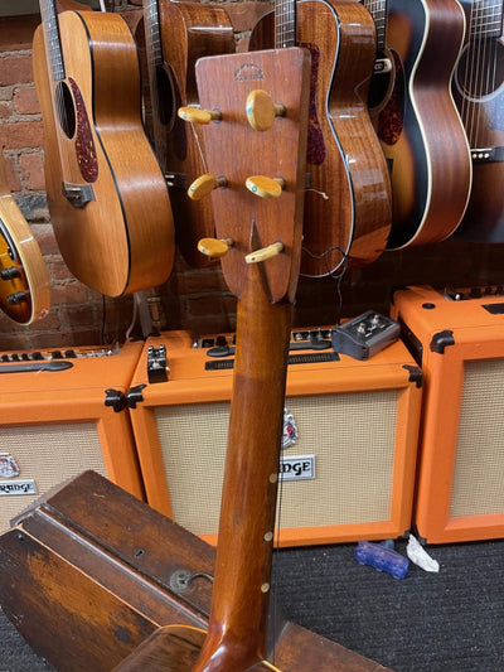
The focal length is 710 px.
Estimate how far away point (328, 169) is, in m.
1.058
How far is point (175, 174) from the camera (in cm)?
114.2
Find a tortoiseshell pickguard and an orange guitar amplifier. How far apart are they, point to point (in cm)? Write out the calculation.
Tortoiseshell pickguard: pixel (313, 116), depth ≈ 105.0 cm
Orange guitar amplifier: pixel (318, 436), depth ≈ 111.8 cm
Gap across the image ≈ 48.3 cm
Depth gap = 111.8 − 105.0 = 6.8 cm
Straight-line distance = √(gap across the image² + depth gap²) = √(48.3² + 6.8²) = 48.8 cm
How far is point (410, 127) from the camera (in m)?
1.074
